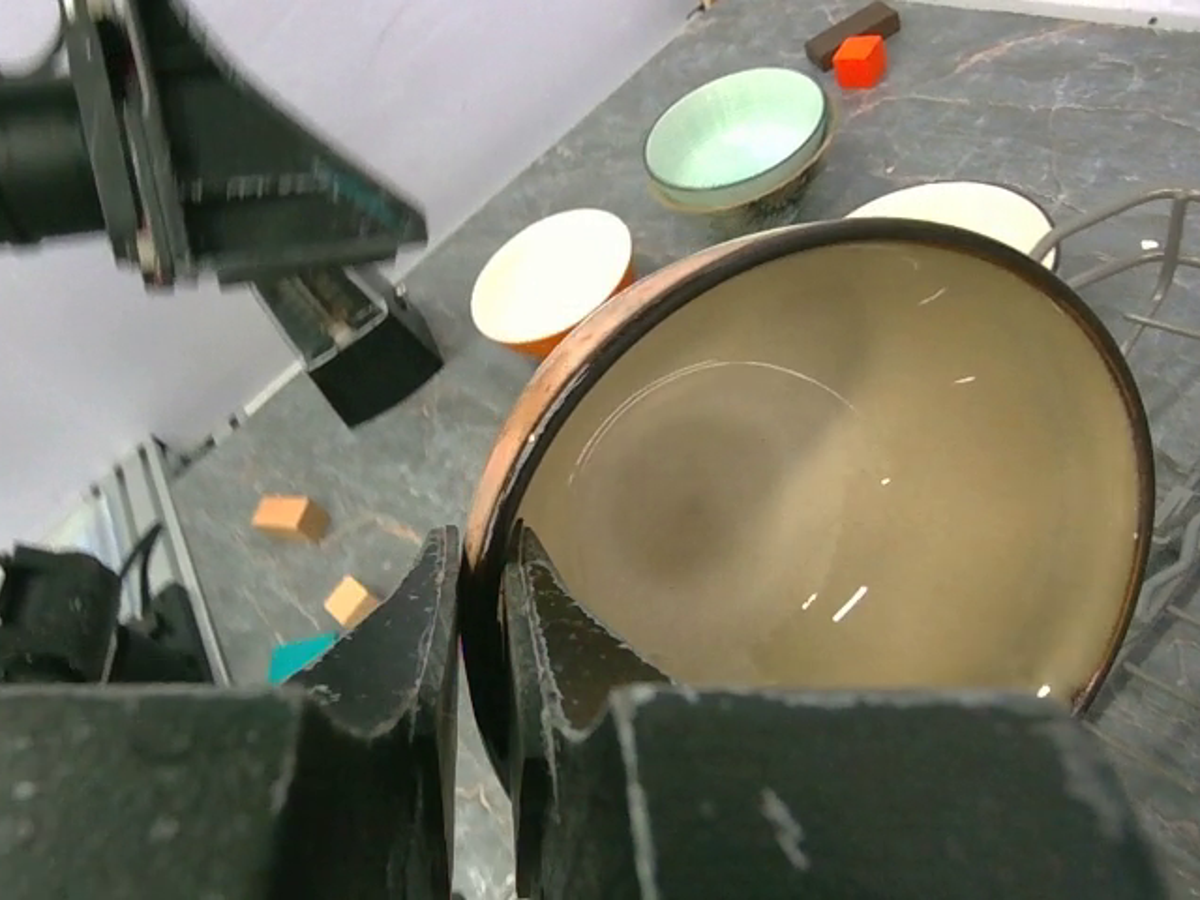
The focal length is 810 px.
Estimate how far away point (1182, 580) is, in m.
0.318
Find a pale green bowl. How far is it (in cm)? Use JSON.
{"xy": [743, 130], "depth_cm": 50.4}
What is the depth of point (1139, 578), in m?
0.158
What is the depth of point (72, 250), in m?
0.666
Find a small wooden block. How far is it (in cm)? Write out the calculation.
Location: (289, 516)
Endpoints: (256, 513), (328, 521)
Apparent size = sqrt((328 - 256)^2 + (521 - 513)^2) = 72 px
Real size ≈ 5.5 cm
Depth = focal length * real size / apparent size = 810 * 5.5 / 72 = 61.9 cm
